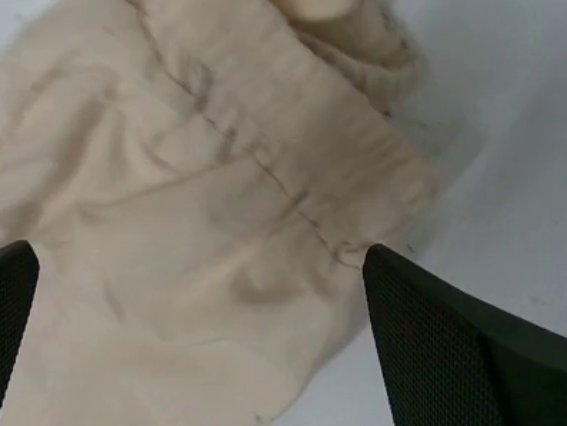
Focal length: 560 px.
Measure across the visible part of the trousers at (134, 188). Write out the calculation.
Physical size: about 22.0 cm
Opposite edges: (22, 31), (289, 406)
Size in pixels = sqrt((289 - 22)^2 + (406 - 31)^2) = 460 px
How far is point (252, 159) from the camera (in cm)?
23.5
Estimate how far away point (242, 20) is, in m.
0.22
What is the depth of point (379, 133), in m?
0.22
